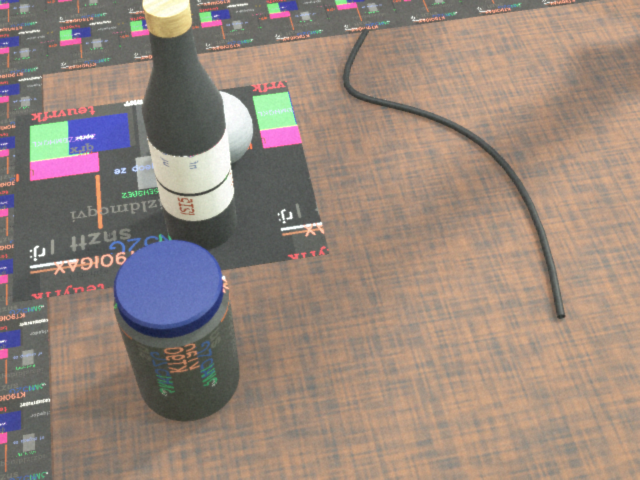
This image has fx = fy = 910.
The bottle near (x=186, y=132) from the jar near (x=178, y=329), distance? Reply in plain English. Straight-line distance, the bottle near (x=186, y=132) to the jar near (x=178, y=329): 157 mm.
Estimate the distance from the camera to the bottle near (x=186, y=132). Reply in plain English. The depth of the bottle near (x=186, y=132) is 651 mm.
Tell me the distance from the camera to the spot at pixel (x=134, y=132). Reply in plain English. The spot at pixel (x=134, y=132) lies at roughly 845 mm from the camera.
